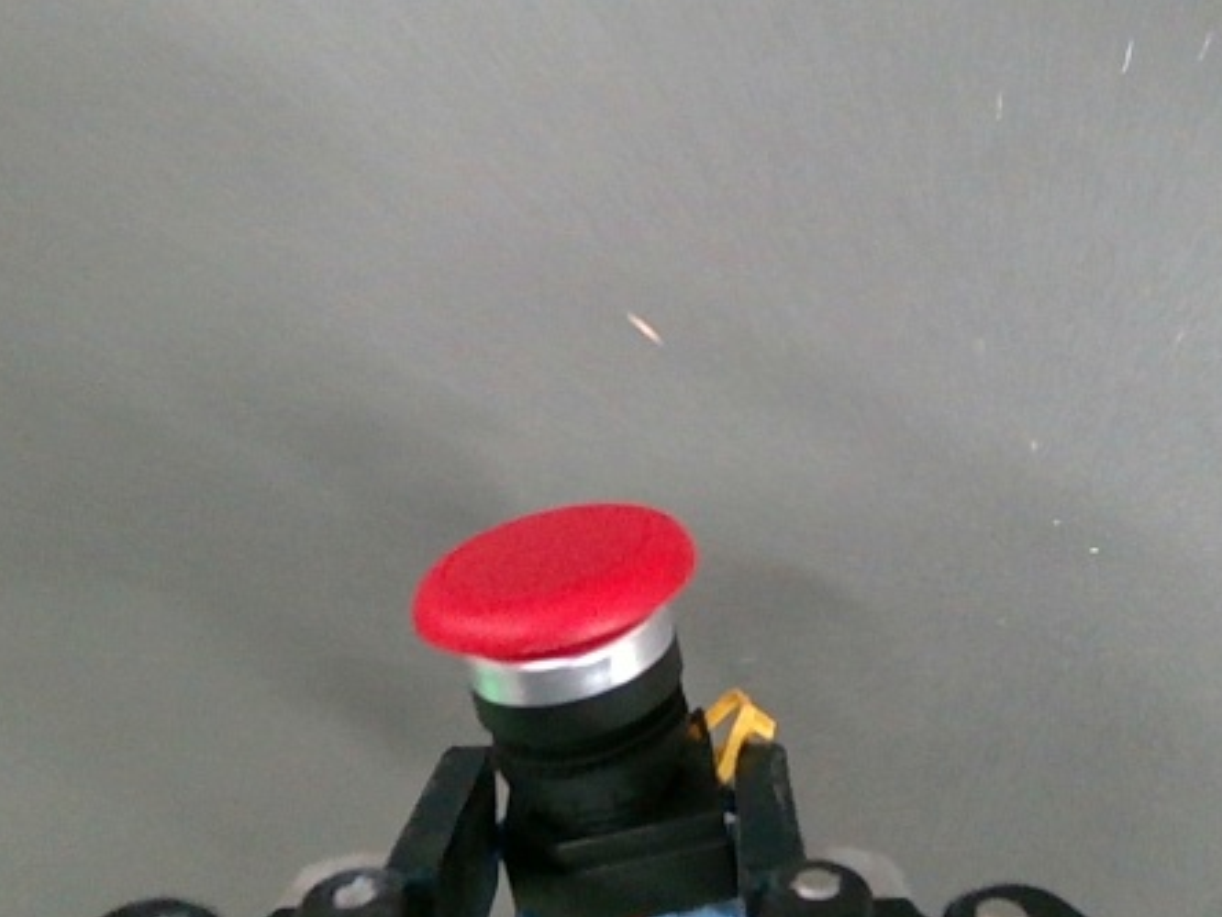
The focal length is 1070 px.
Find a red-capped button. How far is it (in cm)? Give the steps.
Position in the image: (554, 582)
Edge pixels: (414, 605), (694, 558)
Span in pixels = √((694 - 414)² + (605 - 558)²) = 284 px
Actual span ≈ 3.6 cm
Distance from the camera = focal length · actual span / span in pixels = 1070 · 3.6 / 284 = 13.6 cm
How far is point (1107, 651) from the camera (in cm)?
22.6
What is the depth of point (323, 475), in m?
0.222
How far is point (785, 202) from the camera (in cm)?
20.6
